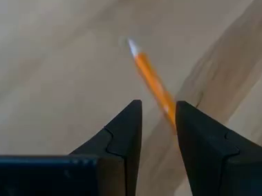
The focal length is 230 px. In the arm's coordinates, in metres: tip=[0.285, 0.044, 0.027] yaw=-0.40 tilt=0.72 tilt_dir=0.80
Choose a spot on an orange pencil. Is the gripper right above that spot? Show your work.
Orange pencil: pixel (151, 82)
Where the gripper would land: (142, 119)
Error right in the picture ~ 0.004 m
Error up in the picture ~ 0.023 m
Picture right, in the arm's axes = (cos(yaw), sin(yaw)) = (cos(-0.40), sin(-0.40)) = (0.921, -0.389)
Picture up, in the arm's axes = (-sin(yaw), cos(yaw)) = (0.389, 0.921)
Move = error right * picture right + error up * picture up = 0.004 * (0.921, -0.389) + 0.023 * (0.389, 0.921) = (0.013, 0.020) m
Goal = tip + move = (0.285, 0.044) + (0.013, 0.020) = (0.298, 0.064) m
Length of the move = sqrt(0.013**2 + 0.020**2) = 0.024 m
Lined up (within 0.02 m)? 0.024 >= 0.02, so no
